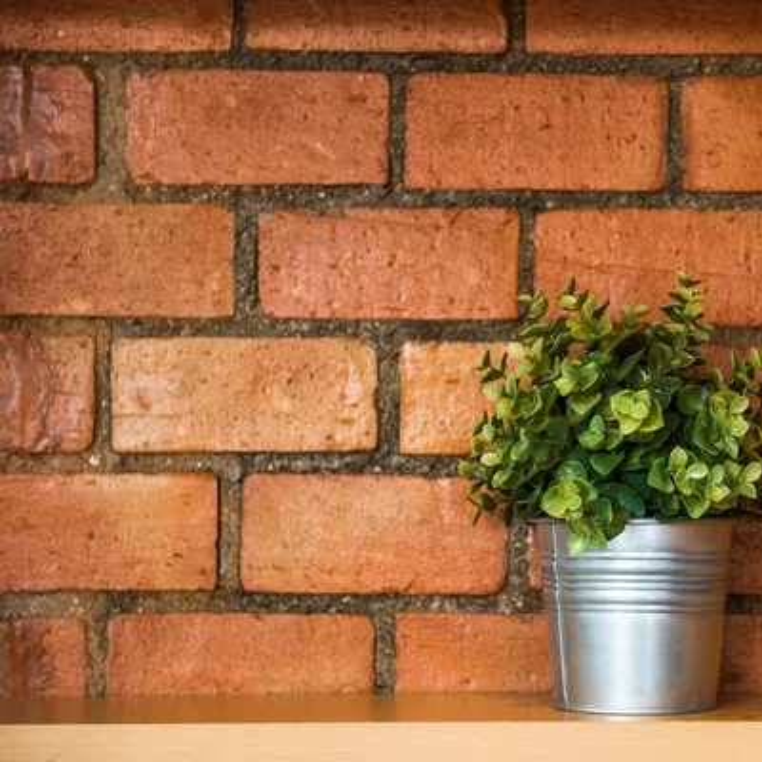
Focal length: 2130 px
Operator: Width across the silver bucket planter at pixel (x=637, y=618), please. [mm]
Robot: roughly 114 mm
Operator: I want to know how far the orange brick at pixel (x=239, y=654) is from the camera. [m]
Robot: roughly 1.312 m
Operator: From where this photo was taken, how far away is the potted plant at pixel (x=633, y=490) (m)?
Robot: roughly 1.189 m
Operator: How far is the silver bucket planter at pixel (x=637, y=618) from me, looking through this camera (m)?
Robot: roughly 1.187 m
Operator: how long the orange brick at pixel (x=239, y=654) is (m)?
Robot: roughly 0.163 m
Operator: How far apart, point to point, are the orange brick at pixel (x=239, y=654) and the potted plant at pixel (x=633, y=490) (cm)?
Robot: roughly 29.0 cm
